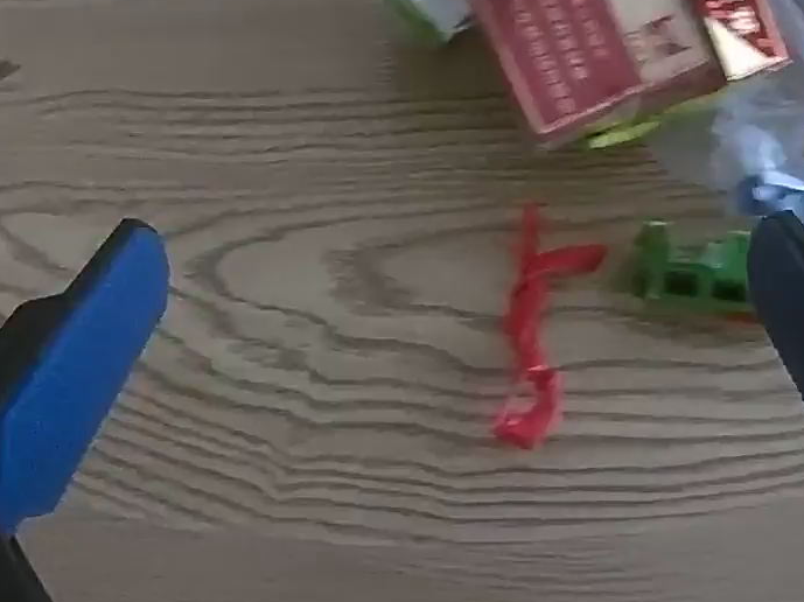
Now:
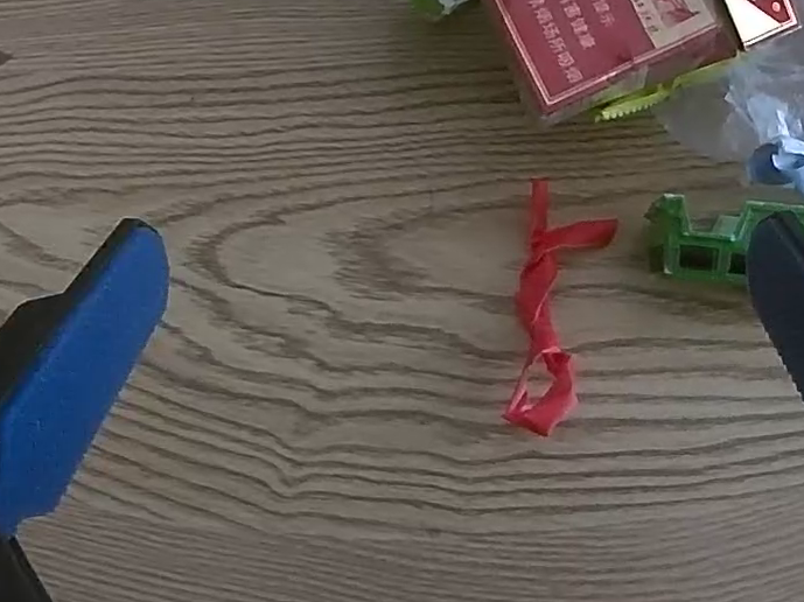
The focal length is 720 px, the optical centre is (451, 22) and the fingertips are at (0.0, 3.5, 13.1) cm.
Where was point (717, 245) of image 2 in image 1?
[700, 272]
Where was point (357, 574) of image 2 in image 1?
[345, 578]
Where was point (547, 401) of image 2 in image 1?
[533, 417]
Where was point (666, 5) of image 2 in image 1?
[658, 39]
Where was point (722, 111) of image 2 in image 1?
[710, 142]
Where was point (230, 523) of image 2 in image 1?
[224, 526]
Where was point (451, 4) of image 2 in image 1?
[450, 32]
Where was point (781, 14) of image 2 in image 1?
[769, 50]
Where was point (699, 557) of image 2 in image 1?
[674, 570]
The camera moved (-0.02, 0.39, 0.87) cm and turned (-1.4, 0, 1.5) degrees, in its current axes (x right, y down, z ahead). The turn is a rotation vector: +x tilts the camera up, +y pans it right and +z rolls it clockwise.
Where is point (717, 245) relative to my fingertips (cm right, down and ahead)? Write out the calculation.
Same point in image 1: (700, 272)
Lens distortion: large, but it mostly cancels out here
Without the rotation = (700, 272) rotated by (1.4, 0, -1.5) degrees = (704, 246)
Disparity in x = 704 − 717 = -13 px
Pixels from centre = 704 − 451 = 253 px
Depth = (focal length × move right − pixels from centre × move ahead) ÷ disparity = (720 × (-0.02) − 253 × 0.87) ÷ (-13) = (-14.4 − 220.11) ÷ (-13) = -234.51 ÷ (-13) = 18.0 cm
Right of the camera ≈ 7.2 cm
Down from the camera ≈ 6.1 cm
From the fingertips = (right, down, depth) − fingertips = (7.2, 6.1, 18.0) − (0.0, 3.5, 13.1) = (7.2, 2.6, 4.9) cm
If I closed now, would that point be between the fingertips? no
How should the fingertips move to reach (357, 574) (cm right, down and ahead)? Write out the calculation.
Same point in image 1: (345, 578)
Lens distortion: too large to triangulate
Depth by eye ≈ 15.1 cm
Right of the camera ≈ -2.5 cm
Down from the camera ≈ 14.9 cm
From the fingertips = (right, down, depth) − fingertips = (-2.5, 14.9, 15.1) − (0.0, 3.5, 13.1) = (-2.5, 11.4, 2.0) cm
If I closed now, would that point be between the fingertips? no
